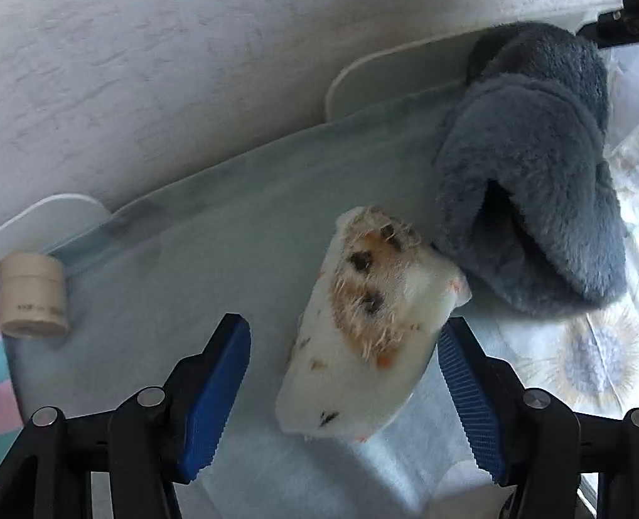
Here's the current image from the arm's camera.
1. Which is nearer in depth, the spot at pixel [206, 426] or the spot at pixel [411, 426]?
The spot at pixel [206, 426], it seems.
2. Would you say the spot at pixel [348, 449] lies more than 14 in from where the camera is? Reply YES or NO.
NO
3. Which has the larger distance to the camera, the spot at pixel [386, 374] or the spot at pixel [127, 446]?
The spot at pixel [386, 374] is farther.
